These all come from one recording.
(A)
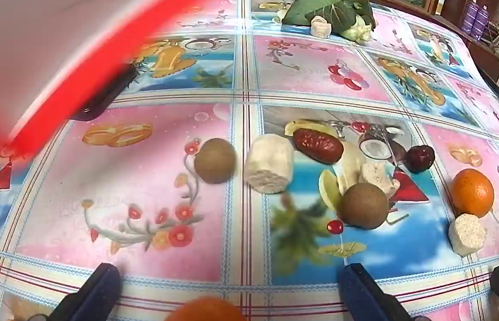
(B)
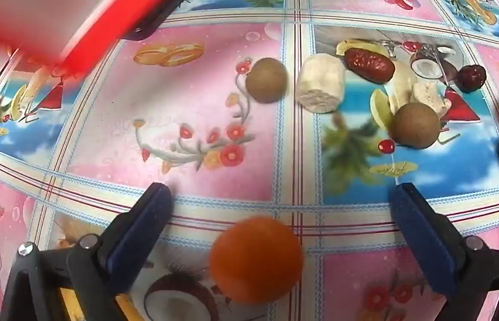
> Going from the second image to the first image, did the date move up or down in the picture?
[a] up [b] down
b
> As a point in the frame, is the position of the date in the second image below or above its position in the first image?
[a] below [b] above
b
